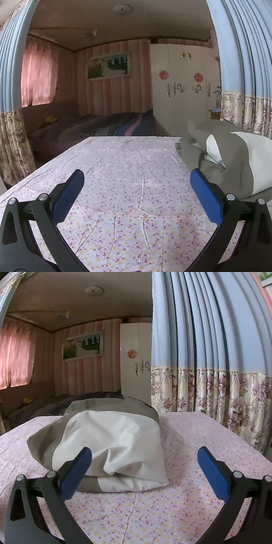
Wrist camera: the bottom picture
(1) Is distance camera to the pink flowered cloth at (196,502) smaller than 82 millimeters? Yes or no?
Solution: no
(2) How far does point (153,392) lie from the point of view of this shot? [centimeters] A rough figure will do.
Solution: 72 centimeters
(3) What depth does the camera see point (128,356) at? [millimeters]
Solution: 2627 millimeters
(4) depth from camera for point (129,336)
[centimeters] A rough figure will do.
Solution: 253 centimeters
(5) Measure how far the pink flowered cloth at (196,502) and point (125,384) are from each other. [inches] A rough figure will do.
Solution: 107 inches
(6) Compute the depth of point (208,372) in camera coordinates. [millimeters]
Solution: 586 millimeters
